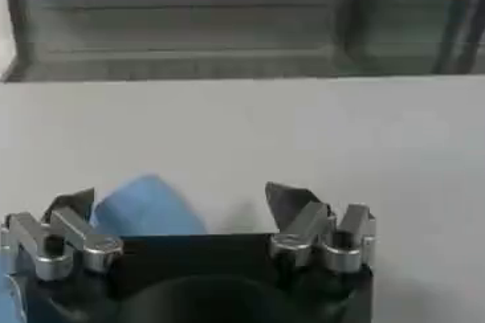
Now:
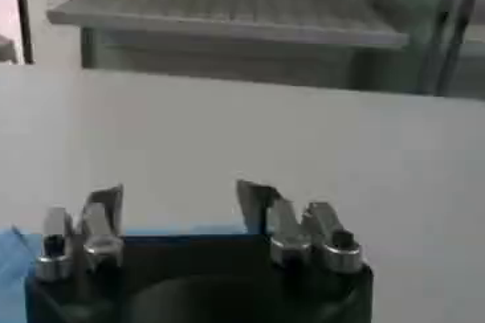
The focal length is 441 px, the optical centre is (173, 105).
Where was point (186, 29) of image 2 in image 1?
out of view
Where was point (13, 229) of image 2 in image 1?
out of view
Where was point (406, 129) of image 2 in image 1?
out of view
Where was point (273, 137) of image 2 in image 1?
[389, 218]
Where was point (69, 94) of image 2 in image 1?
out of view
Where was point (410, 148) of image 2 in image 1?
out of view
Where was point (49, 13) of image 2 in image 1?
out of view
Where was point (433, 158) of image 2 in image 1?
out of view
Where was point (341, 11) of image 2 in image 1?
out of view
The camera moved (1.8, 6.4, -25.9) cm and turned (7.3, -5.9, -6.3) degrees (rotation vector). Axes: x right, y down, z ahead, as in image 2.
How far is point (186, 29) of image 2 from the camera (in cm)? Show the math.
Same point in image 1: out of view, so can't triangulate
Depth ≈ 110.0 cm
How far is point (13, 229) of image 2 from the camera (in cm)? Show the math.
Same point in image 1: out of view, so can't triangulate
Depth ≈ 31.8 cm
